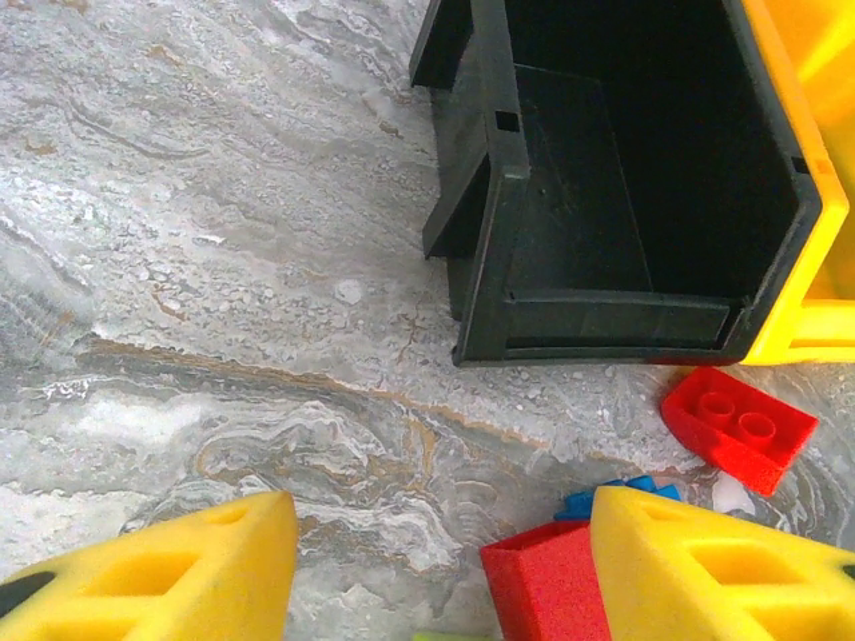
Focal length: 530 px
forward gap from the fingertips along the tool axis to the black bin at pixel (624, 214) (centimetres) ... 19
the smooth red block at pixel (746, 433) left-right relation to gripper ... right
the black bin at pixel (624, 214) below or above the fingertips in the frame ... above
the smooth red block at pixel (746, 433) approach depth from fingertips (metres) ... 0.10
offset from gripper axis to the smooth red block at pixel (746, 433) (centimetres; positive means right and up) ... 12, -6
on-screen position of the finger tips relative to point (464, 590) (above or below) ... above
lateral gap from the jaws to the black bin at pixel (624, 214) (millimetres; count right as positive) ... 90
